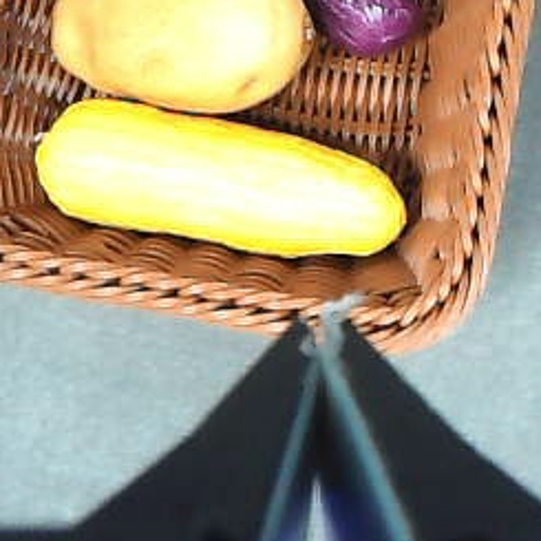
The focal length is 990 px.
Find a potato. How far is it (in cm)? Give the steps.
Position in the image: (191, 29)
Opposite edges: (54, 9), (309, 47)
Span in the image = sqrt((309 - 54)^2 + (47 - 9)^2) = 258 px
Physical span ≈ 9.1 cm
Depth = focal length * physical span / span in the image = 990 * 9.1 / 258 = 34.9 cm
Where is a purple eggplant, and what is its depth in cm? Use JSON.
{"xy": [363, 1], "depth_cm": 34.4}
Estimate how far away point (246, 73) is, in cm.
33.6
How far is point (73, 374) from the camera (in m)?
0.388
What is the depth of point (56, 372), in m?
0.389
